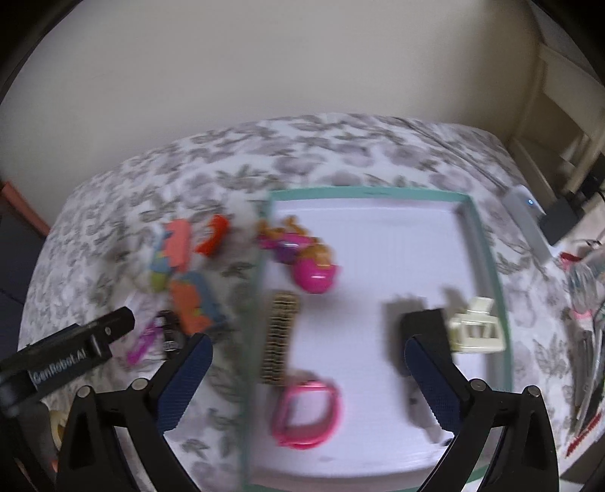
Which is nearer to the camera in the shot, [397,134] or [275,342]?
[275,342]

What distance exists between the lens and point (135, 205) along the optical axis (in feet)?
1.080

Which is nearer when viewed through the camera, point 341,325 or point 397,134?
point 341,325

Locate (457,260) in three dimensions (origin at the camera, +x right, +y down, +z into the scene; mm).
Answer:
(160, -6, 210)

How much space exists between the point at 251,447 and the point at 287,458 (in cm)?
3.3

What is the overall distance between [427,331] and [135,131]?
691 millimetres

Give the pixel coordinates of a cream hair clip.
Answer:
[477,333]

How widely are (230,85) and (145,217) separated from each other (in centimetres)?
29.3

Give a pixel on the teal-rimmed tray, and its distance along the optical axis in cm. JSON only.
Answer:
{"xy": [363, 191], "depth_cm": 23.5}

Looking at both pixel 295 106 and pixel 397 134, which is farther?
pixel 295 106

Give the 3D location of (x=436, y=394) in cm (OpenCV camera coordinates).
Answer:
(4.9, 4.9, 6.9)

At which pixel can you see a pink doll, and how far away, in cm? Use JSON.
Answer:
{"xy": [310, 265], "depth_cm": 18.7}

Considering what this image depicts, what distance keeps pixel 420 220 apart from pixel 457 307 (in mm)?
105

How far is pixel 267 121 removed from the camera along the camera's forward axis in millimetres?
373

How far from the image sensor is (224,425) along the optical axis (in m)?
0.169

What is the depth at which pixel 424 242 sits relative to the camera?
0.224 metres

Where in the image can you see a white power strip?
(529, 223)

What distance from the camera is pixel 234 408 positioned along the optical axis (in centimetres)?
17.7

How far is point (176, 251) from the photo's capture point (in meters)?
0.241

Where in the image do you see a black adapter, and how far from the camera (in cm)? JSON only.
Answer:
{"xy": [424, 326], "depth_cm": 16.1}

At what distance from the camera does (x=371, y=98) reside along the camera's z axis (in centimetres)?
34.4

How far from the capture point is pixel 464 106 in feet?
1.005

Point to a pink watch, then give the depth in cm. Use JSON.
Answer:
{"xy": [306, 413], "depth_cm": 16.8}
